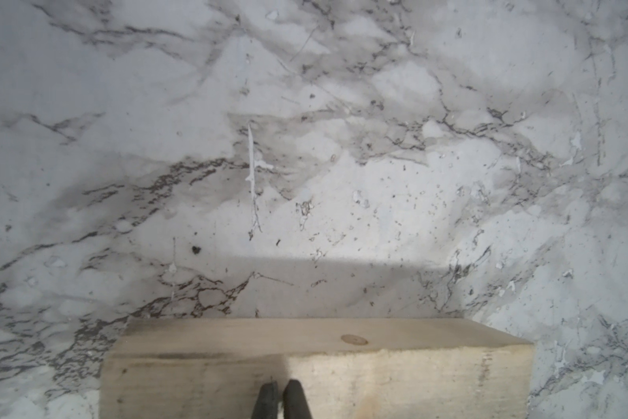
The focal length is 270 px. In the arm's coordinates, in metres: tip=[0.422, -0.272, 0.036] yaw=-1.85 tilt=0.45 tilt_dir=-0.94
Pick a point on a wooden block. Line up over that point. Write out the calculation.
Wooden block: at (425, 384)
Spot straight below the gripper: (258, 354)
Error right in the image ≈ 0.057 m
Error up in the image ≈ -0.001 m
Image right, in the arm's axes = (cos(yaw), sin(yaw)) = (cos(-1.85), sin(-1.85)) = (-0.276, -0.961)
Image up, in the arm's axes = (-sin(yaw), cos(yaw)) = (0.961, -0.276)
Move = error right · image right + error up · image up = 0.057 · (-0.276, -0.961) + (-0.001) · (0.961, -0.276) = (-0.017, -0.055) m
Goal = tip + move = (0.422, -0.272) + (-0.017, -0.055) = (0.405, -0.327) m
Distance to move = √((-0.017)² + (-0.055)²) = 0.058 m
Lined up already (within 0.02 m)? 0.058 ≥ 0.02, so no
